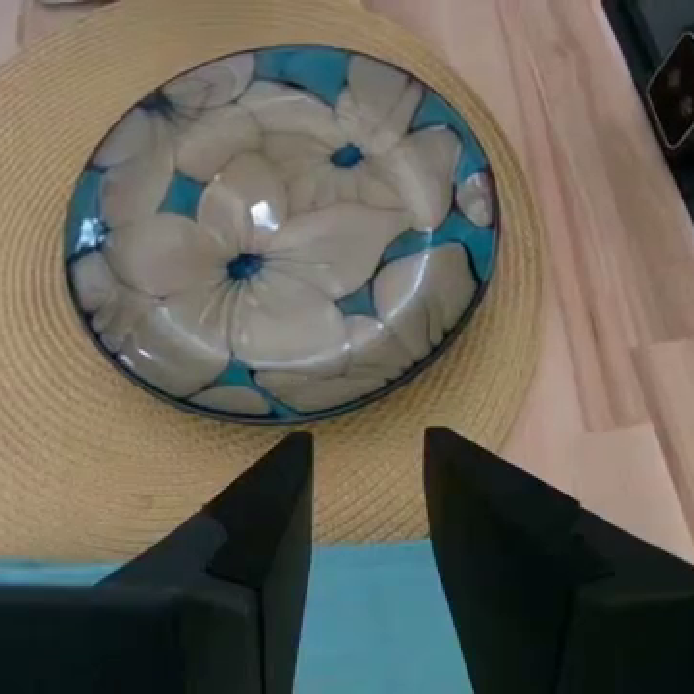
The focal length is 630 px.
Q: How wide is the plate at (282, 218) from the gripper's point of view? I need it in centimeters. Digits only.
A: 21.2
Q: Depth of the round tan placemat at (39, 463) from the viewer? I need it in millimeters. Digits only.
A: 299
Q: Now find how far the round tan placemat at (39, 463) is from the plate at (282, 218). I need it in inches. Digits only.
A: 6.7
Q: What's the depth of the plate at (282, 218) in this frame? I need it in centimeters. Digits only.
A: 32.4
